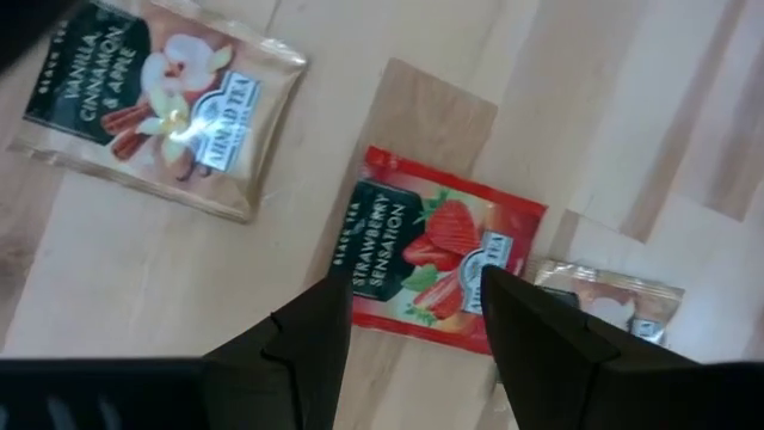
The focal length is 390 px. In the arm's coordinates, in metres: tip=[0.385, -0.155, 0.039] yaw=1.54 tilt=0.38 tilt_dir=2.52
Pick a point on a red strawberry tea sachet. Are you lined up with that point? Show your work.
Red strawberry tea sachet: pixel (442, 269)
Where the gripper would land: (390, 266)
Gap right in the picture ≈ 0.020 m
Gap up in the picture ≈ -0.002 m
Picture right, in the arm's axes = (cos(yaw), sin(yaw)) = (cos(1.54), sin(1.54)) = (0.031, 1.000)
Picture up, in the arm's axes = (-sin(yaw), cos(yaw)) = (-1.000, 0.031)
Move = gap right × picture right + gap up × picture up = 0.020 × (0.031, 1.000) + (-0.002) × (-1.000, 0.031) = (0.003, 0.020) m
Target = tip + move = (0.385, -0.155) + (0.003, 0.020) = (0.388, -0.135) m
Distance to move = √(0.003² + 0.020²) = 0.02022 m
Lined up (within 0.02 m)? 0.02022 ≥ 0.02, so no
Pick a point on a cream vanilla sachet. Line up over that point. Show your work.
Cream vanilla sachet: pixel (161, 109)
Where the gripper would land: (390, 266)
Gap right in the picture ≈ -0.077 m
Gap up in the picture ≈ 0.054 m
Picture right, in the arm's axes = (cos(yaw), sin(yaw)) = (cos(1.54), sin(1.54)) = (0.031, 1.000)
Picture up, in the arm's axes = (-sin(yaw), cos(yaw)) = (-1.000, 0.031)
Move = gap right × picture right + gap up × picture up = -0.077 × (0.031, 1.000) + 0.054 × (-1.000, 0.031) = (-0.056, -0.075) m
Target = tip + move = (0.385, -0.155) + (-0.056, -0.075) = (0.329, -0.230) m
Distance to move = √((-0.056)² + (-0.075)²) = 0.094 m
Already lined up (within 0.02 m)? 0.094 ≥ 0.02, so no
